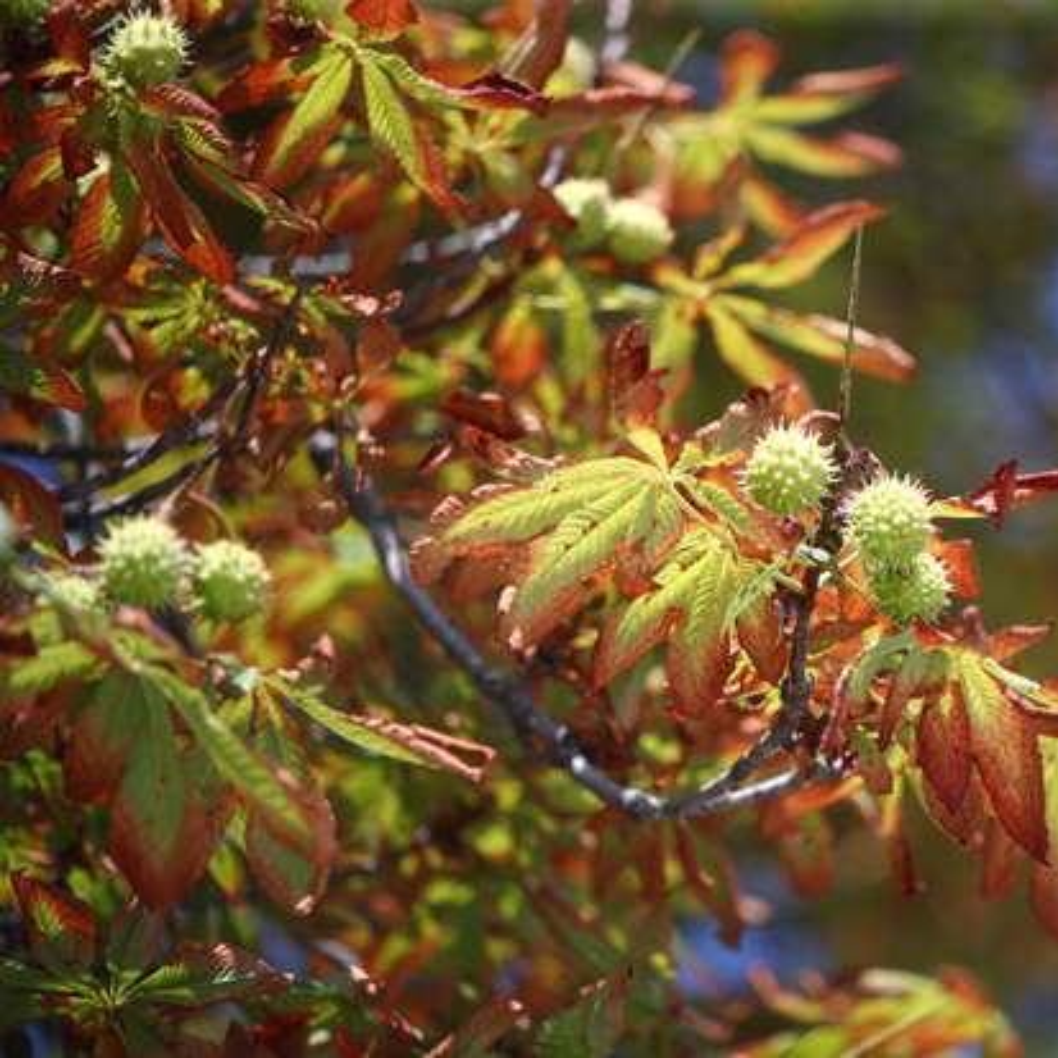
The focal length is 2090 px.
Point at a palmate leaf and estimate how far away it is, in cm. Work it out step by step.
Position in the image: (623, 544)
Opposite edges: (439, 508), (774, 613)
Size in pixels = sqrt((774 - 439)^2 + (613 - 508)^2) = 351 px
Physical size ≈ 17.4 cm
Depth = focal length * physical size / size in pixels = 2090 * 17.4 / 351 = 103.6 cm
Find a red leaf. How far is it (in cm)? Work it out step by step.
Position in the image: (1002, 754)
Opposite edges: (967, 654), (1043, 862)
Size in pixels = sqrt((1043 - 967)^2 + (862 - 654)^2) = 221 px
Physical size ≈ 10.6 cm
Depth = focal length * physical size / size in pixels = 2090 * 10.6 / 221 = 100.2 cm
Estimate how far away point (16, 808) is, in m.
1.197
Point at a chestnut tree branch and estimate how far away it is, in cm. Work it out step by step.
Position in the image: (557, 731)
Opposite edges: (311, 449), (767, 797)
Size in pixels = sqrt((767 - 311)^2 + (797 - 449)^2) = 574 px
Physical size ≈ 32.8 cm
Depth = focal length * physical size / size in pixels = 2090 * 32.8 / 574 = 119.4 cm
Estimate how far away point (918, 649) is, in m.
0.993
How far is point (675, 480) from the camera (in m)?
1.052
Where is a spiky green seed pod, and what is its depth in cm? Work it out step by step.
Position in the image: (787, 470)
Opposite edges: (756, 500), (821, 441)
Size in pixels = sqrt((821 - 756)^2 + (500 - 441)^2) = 88 px
Physical size ≈ 4.3 cm
Depth = focal length * physical size / size in pixels = 2090 * 4.3 / 88 = 102.1 cm
